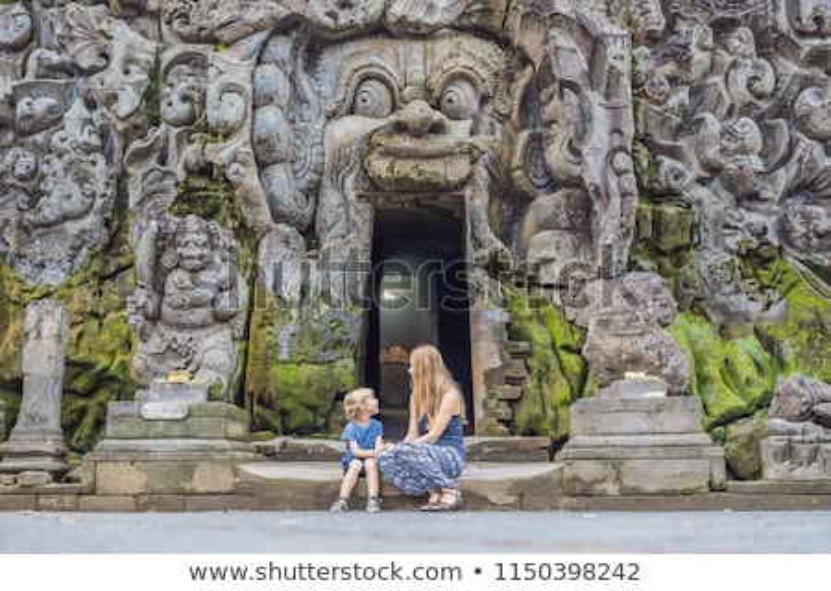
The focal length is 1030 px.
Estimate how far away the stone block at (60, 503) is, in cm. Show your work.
Edge pixels: (37, 502), (78, 502)
Actual size: about 32.2 cm
Size in pixels = 78 - 37 = 41 px
Distance from the camera = focal length * actual size / size in pixels = 1030 * 32.2 / 41 = 808.9 cm
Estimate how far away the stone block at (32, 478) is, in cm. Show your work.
Edge pixels: (16, 478), (53, 478)
Actual size: about 31.4 cm
Size in pixels = 53 - 16 = 37 px
Distance from the camera = focal length * actual size / size in pixels = 1030 * 31.4 / 37 = 874.1 cm
